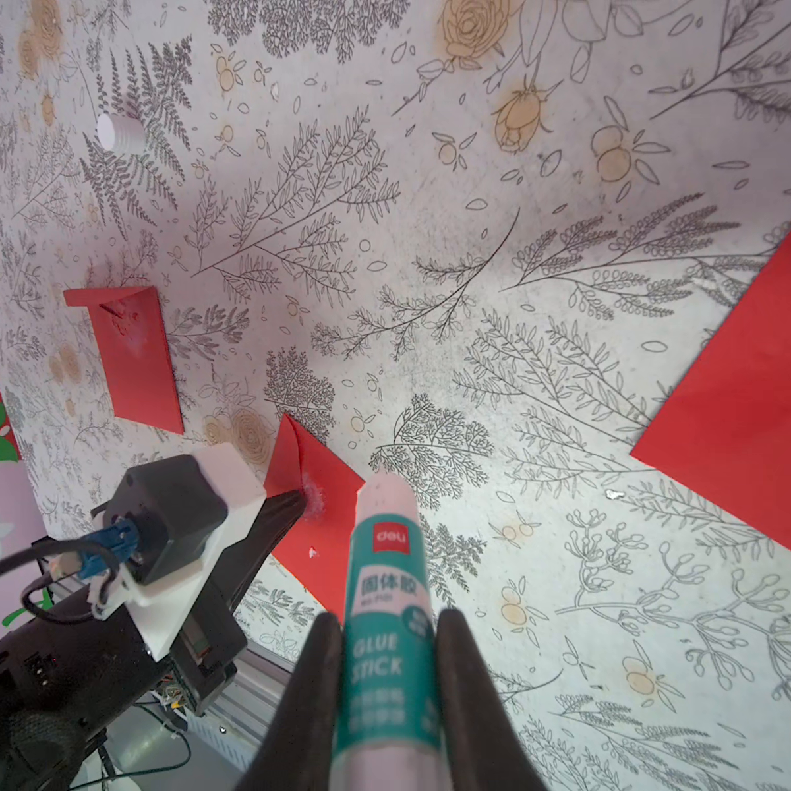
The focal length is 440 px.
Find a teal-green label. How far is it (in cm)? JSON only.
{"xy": [387, 677], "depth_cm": 7.4}
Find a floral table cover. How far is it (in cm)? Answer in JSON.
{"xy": [448, 212], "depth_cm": 19.3}
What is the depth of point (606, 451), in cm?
18.2
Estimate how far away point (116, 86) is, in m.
0.30
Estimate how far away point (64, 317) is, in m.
0.43
